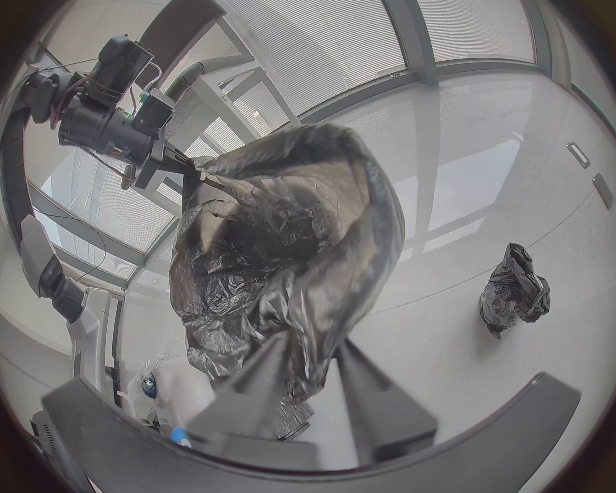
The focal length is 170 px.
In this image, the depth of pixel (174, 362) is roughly 0.550 meters.
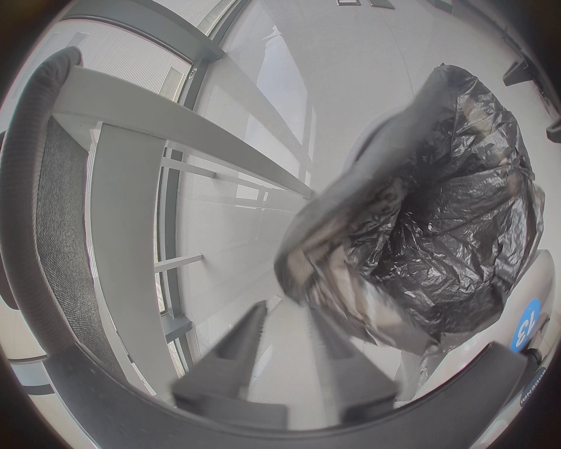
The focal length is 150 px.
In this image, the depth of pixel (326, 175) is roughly 0.368 meters.
